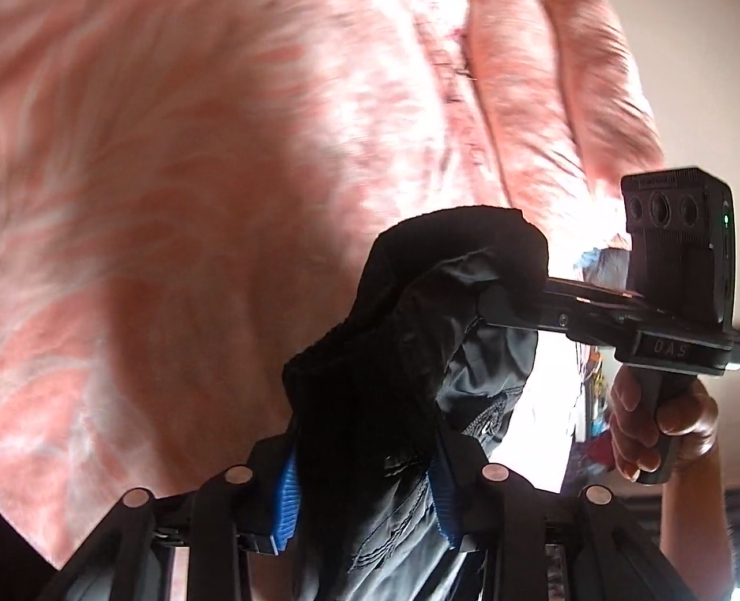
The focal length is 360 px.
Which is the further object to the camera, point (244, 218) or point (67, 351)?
point (244, 218)

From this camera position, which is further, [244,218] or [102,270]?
[244,218]

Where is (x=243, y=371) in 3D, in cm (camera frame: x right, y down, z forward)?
(-6.7, 3.8, 17.7)

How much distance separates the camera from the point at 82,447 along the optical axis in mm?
103

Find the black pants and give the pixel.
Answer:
[395, 373]

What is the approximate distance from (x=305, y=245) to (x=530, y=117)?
1.720ft

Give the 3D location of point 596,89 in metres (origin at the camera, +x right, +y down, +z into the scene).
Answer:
(0.415, -0.394, 0.465)

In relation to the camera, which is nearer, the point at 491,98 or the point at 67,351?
the point at 67,351

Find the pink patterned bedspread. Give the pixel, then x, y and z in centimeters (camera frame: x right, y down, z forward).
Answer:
(135, 153), at (-11.4, -7.3, 13.4)

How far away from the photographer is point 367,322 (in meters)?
0.136

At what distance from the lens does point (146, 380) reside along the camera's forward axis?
0.135m

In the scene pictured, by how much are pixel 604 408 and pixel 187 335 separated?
2.437 meters

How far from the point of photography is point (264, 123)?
197mm

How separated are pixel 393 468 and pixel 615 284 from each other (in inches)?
71.86

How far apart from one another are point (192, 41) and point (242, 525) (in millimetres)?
243

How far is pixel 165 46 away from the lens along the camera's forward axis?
140 millimetres

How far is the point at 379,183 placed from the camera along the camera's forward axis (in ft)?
0.943

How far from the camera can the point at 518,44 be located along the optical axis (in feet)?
1.563

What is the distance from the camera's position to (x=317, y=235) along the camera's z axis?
22.8 centimetres
